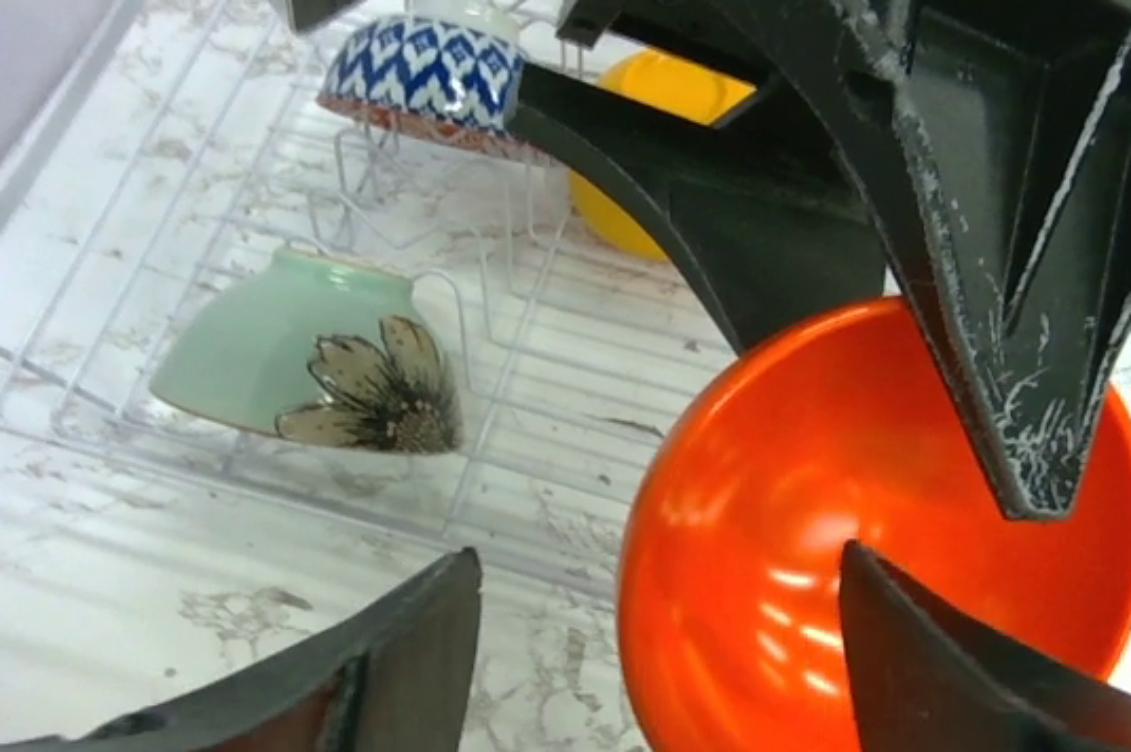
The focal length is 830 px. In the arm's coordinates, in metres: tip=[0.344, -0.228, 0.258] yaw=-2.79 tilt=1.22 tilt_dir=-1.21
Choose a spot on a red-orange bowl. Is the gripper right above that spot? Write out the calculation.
Red-orange bowl: pixel (827, 440)
Going straight down, the gripper lands at: (658, 567)
Error right in the image ≈ 0.035 m
Error up in the image ≈ 0.031 m
Image right, in the arm's axes = (cos(yaw), sin(yaw)) = (cos(-2.79), sin(-2.79)) = (-0.939, -0.344)
Image up, in the arm's axes = (-sin(yaw), cos(yaw)) = (0.344, -0.939)
Move = error right * image right + error up * image up = 0.035 * (-0.939, -0.344) + 0.031 * (0.344, -0.939) = (-0.022, -0.041) m
Target = tip + move = (0.344, -0.228) + (-0.022, -0.041) = (0.322, -0.269) m
Length of the move = sqrt((-0.022)^2 + (-0.041)^2) = 0.047 m
Lined up (within 0.02 m)? 0.047 >= 0.02, so no
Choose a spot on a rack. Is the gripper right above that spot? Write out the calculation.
Rack: pixel (582, 345)
Going straight down, the gripper lands at: (658, 567)
Error right in the image ≈ -0.051 m
Error up in the image ≈ 0.170 m
Image right, in the arm's axes = (cos(yaw), sin(yaw)) = (cos(-2.79), sin(-2.79)) = (-0.939, -0.344)
Image up, in the arm's axes = (-sin(yaw), cos(yaw)) = (0.344, -0.939)
Move = error right * image right + error up * image up = -0.051 * (-0.939, -0.344) + 0.170 * (0.344, -0.939) = (0.106, -0.142) m
Target = tip + move = (0.344, -0.228) + (0.106, -0.142) = (0.450, -0.370) m
Length of the move = sqrt(0.106^2 + (-0.142)^2) = 0.177 m
Lined up (within 0.02 m)? 0.177 >= 0.02, so no
